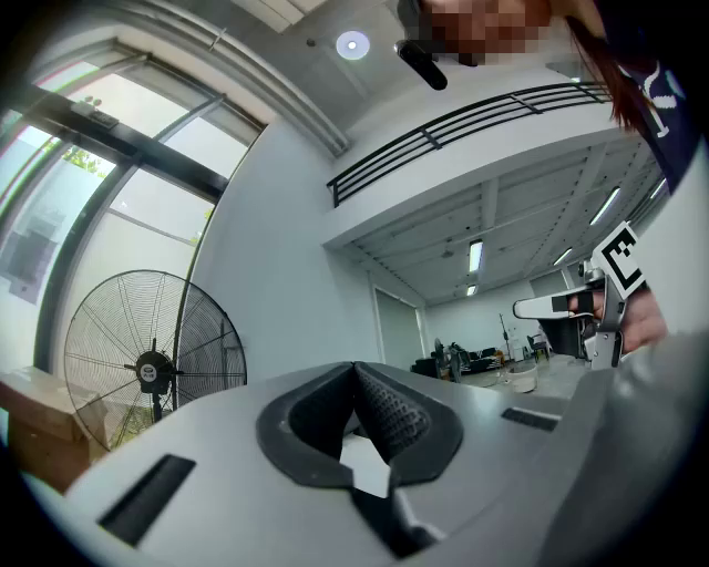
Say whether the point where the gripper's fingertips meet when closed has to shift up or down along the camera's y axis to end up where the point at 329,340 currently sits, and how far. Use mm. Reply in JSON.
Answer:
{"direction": "down", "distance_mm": 621}

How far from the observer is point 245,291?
114.7 cm

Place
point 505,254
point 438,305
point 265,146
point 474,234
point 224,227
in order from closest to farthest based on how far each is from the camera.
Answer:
point 224,227, point 265,146, point 474,234, point 505,254, point 438,305

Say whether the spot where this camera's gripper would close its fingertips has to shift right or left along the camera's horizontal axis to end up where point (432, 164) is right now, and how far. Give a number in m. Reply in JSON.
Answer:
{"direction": "right", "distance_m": 0.849}

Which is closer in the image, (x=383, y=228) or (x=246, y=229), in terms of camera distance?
(x=246, y=229)

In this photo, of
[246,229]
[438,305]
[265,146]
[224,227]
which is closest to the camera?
[224,227]

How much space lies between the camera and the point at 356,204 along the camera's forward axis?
1.992 metres

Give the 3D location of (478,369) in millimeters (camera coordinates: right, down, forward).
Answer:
(4250, 3045, 4460)

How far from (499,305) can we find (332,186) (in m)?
6.597

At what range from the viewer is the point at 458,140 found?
1.542 meters

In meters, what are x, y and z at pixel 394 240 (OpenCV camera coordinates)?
(0.719, -0.664, 2.742)

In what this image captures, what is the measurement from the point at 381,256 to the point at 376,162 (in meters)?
1.659

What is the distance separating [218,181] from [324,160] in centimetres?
246.1

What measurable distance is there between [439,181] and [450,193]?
200 millimetres

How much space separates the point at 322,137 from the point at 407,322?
16.782ft

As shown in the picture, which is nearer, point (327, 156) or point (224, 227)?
point (224, 227)

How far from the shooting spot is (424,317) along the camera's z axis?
591.1 cm

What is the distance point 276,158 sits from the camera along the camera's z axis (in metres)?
1.832

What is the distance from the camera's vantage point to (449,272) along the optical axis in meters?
4.037

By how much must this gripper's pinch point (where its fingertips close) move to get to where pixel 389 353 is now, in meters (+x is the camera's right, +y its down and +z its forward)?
(0.739, 1.456, 3.067)

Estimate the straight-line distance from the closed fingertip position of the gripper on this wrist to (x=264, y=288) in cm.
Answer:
140.5

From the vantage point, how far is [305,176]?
2.298 m

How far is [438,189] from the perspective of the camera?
1.459 meters

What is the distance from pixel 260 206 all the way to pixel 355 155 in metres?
2.474

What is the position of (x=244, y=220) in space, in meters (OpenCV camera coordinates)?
(-0.962, -0.524, 1.284)

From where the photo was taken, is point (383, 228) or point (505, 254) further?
point (505, 254)

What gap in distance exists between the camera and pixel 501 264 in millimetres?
3710
